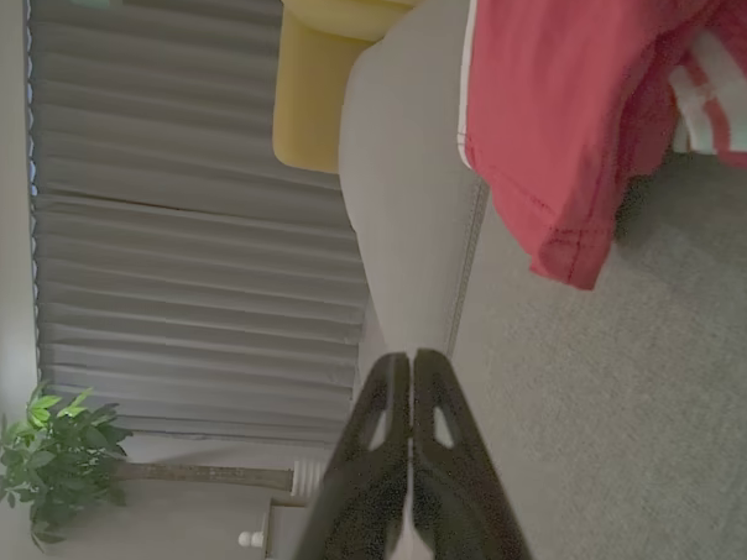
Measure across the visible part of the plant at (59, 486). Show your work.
Physical size ≈ 73.7 cm
Edge pixels: (57, 542), (62, 404)
Apparent size = √((62 − 57)² + (542 − 404)²) = 138 px
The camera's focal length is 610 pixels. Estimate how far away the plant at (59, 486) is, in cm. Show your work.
Distance from the camera = focal length × physical size ÷ apparent size = 610 × 73.7 ÷ 138 = 325.8 cm
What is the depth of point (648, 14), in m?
0.132
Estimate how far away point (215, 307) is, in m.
3.885
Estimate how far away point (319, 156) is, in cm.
280.0
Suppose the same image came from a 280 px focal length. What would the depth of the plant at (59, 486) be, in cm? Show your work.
Distance from the camera = focal length × physical size ÷ apparent size = 280 × 73.7 ÷ 138 = 149.5 cm
